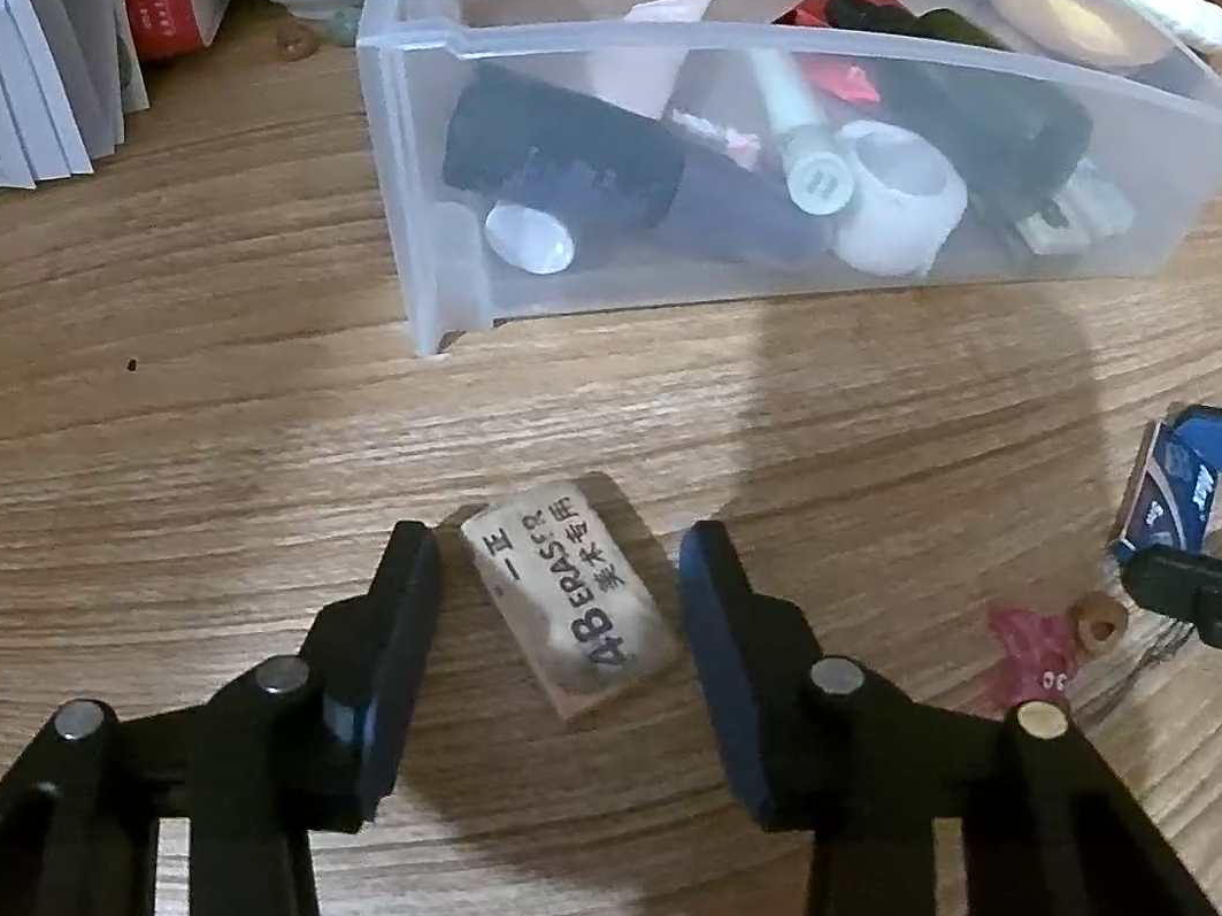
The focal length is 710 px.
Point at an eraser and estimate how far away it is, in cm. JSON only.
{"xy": [575, 610], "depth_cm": 11.3}
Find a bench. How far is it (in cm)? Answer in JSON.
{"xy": [127, 541], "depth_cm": 12.6}
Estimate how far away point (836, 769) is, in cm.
6.4
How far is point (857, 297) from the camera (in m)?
0.174
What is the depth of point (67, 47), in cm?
16.6
